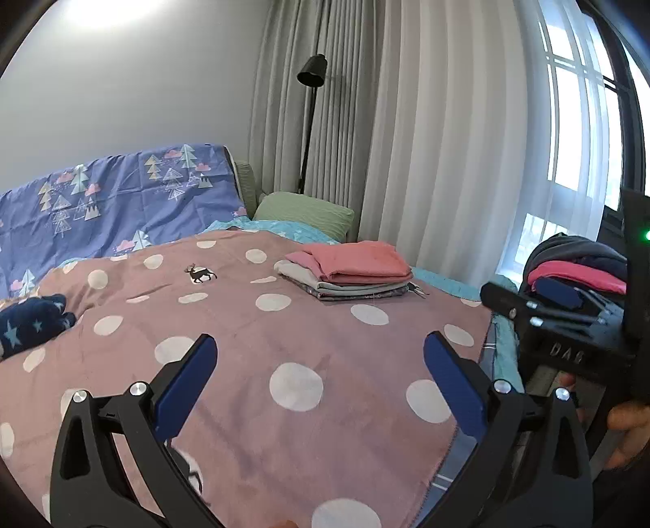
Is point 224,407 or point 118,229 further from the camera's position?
point 118,229

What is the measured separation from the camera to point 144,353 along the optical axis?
28.2cm

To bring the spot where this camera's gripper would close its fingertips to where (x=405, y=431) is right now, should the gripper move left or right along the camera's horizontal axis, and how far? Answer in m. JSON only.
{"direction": "right", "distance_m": 0.100}

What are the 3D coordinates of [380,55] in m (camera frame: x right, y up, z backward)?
(0.281, 1.005, -0.871)

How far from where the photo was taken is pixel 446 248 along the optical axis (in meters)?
0.992

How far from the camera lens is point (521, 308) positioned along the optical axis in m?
0.122

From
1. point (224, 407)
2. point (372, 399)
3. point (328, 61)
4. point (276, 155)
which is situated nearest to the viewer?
point (224, 407)

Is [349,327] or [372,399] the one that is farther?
[349,327]

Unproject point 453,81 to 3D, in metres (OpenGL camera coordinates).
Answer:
(0.553, 0.777, -0.740)

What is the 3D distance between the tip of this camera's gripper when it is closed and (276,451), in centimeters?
18.8

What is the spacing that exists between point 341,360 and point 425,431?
0.156 m

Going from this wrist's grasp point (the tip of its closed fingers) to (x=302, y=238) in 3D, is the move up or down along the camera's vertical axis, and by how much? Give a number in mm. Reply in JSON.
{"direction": "up", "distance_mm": 132}

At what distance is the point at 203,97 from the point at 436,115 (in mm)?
1297

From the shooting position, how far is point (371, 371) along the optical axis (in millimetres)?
324

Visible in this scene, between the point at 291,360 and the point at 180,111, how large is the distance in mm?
1469

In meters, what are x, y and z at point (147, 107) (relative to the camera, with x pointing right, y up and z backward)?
(-0.946, 0.850, -0.899)

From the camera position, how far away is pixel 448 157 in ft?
2.862

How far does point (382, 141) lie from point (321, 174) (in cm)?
35.2

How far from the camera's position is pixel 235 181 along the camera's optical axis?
1249 millimetres

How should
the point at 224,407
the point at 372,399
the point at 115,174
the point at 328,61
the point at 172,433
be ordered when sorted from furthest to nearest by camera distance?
the point at 328,61
the point at 115,174
the point at 372,399
the point at 224,407
the point at 172,433

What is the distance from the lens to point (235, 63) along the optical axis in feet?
3.906

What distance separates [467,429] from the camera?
0.225 feet

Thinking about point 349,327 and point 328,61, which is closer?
point 349,327

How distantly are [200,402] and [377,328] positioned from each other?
297 millimetres

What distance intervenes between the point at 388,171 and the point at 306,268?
760 mm

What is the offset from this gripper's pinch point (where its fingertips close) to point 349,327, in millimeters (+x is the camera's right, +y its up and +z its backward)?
(44, -68, -269)

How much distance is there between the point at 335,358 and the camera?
339 millimetres
